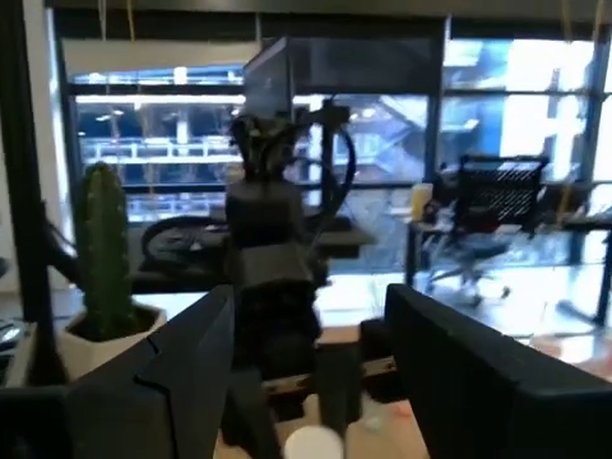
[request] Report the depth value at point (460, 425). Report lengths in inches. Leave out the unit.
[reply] 2.9
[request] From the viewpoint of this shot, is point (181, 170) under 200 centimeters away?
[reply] No
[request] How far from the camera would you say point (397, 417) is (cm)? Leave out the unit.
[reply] 59.2
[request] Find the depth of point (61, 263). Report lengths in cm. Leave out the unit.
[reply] 59.7
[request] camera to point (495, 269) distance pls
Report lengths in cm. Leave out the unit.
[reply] 396.2
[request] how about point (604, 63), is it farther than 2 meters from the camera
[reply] Yes
